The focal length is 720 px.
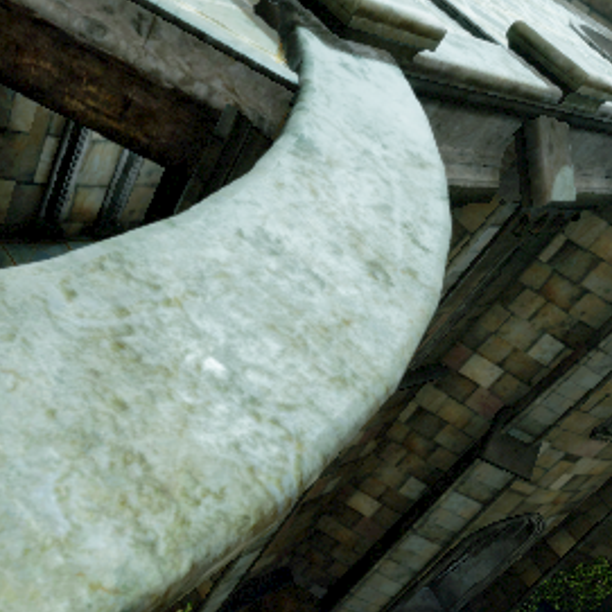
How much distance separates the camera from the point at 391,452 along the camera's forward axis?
13.3m

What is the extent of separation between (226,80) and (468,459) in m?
10.3

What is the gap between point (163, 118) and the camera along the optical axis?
12.7ft

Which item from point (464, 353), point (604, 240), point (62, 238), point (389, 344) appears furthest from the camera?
point (464, 353)

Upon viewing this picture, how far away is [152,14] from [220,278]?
2116 mm

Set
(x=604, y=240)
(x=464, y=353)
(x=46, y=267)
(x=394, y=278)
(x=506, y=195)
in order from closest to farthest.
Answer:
(x=46, y=267) → (x=394, y=278) → (x=506, y=195) → (x=604, y=240) → (x=464, y=353)

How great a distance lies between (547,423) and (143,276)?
11.5 metres

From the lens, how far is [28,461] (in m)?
1.23

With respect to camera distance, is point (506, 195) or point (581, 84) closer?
point (581, 84)

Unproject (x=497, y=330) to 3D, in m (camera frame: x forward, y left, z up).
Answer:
(12.03, -2.96, -0.51)

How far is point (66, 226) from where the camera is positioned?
9.84 m

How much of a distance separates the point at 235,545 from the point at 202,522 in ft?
0.33

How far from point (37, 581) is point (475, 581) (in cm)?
1642

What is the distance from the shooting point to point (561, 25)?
13688mm

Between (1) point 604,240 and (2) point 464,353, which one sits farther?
(2) point 464,353

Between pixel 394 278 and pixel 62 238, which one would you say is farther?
pixel 62 238

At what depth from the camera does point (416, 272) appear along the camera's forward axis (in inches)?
110

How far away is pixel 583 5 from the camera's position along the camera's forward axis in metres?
18.3

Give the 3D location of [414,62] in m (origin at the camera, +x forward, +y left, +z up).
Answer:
(5.53, -0.70, 1.59)

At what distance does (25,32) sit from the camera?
3.65 m

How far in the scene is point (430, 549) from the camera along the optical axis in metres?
13.3

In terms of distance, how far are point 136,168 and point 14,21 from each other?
6408 millimetres

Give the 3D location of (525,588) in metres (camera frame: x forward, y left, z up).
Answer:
(16.03, -4.90, -6.38)
